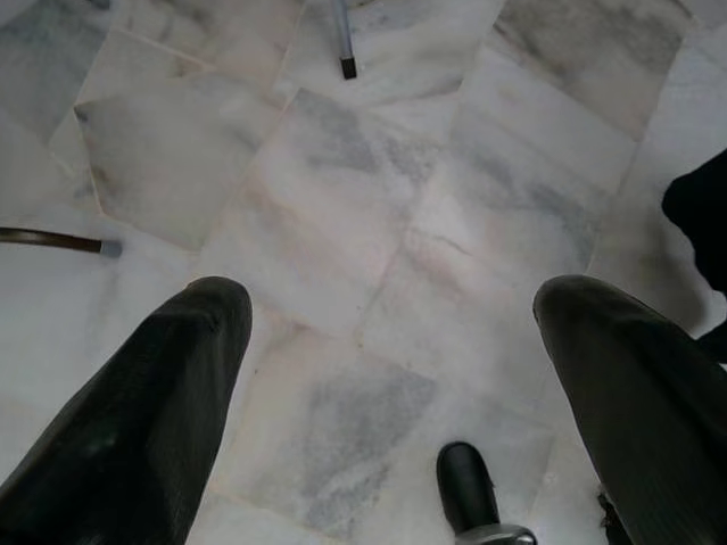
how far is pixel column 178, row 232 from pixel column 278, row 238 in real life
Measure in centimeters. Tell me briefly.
I get 14.9 cm.
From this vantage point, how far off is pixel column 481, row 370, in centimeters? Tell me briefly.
63.4 cm from the camera.
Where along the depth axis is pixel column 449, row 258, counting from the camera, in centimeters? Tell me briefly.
That's 67.2 cm.
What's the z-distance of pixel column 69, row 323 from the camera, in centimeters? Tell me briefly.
Close to 64.3 cm.
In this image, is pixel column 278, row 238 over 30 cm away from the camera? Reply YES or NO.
YES
